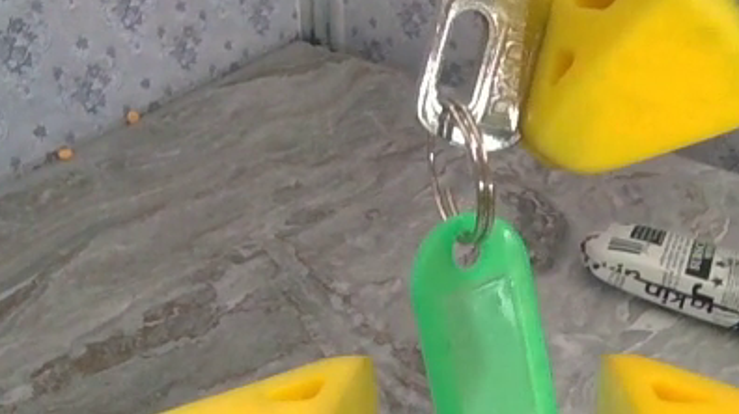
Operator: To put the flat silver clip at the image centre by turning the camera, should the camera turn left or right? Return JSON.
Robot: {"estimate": "right"}
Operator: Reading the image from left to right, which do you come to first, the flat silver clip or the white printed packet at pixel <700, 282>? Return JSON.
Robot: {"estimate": "the flat silver clip"}
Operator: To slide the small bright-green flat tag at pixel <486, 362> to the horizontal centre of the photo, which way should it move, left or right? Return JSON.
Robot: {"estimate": "left"}
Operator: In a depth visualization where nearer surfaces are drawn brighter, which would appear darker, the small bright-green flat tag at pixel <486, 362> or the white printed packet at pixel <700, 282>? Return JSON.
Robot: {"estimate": "the white printed packet"}
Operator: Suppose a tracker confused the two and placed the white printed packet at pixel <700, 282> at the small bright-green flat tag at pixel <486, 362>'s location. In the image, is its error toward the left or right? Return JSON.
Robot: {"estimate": "left"}
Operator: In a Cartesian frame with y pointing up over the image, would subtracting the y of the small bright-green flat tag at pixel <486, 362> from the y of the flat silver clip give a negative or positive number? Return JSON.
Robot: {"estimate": "positive"}
